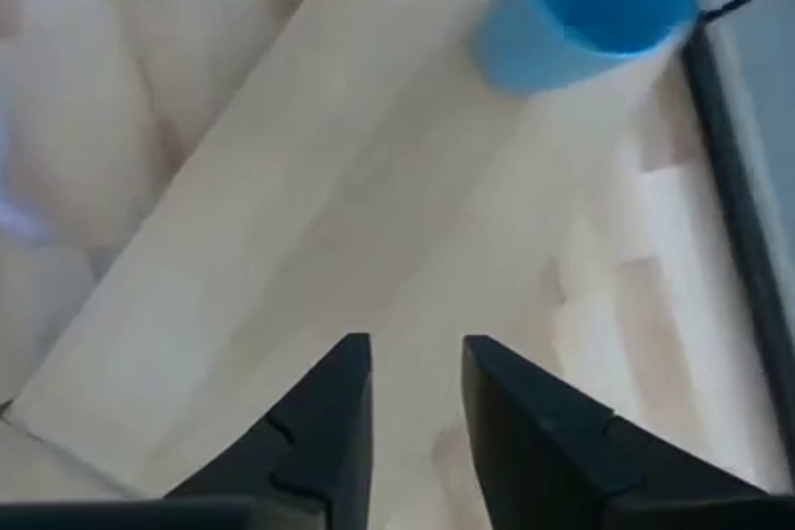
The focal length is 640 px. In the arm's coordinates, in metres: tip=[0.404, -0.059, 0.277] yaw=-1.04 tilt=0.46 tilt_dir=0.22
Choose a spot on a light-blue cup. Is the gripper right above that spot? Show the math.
Light-blue cup: pixel (592, 6)
Going straight down, the gripper lands at: (321, 320)
Error right in the image ~ 0.137 m
Error up in the image ~ 0.166 m
Image right, in the arm's axes = (cos(yaw), sin(yaw)) = (cos(-1.04), sin(-1.04)) = (0.506, -0.862)
Image up, in the arm's axes = (-sin(yaw), cos(yaw)) = (0.862, 0.506)
Move = error right * image right + error up * image up = 0.137 * (0.506, -0.862) + 0.166 * (0.862, 0.506) = (0.212, -0.034) m
New position = tip + move = (0.404, -0.059) + (0.212, -0.034) = (0.616, -0.093) m
Length of the move = sqrt(0.212**2 + (-0.034)**2) = 0.215 m
Lined up (within 0.02 m)? 0.215 >= 0.02, so no
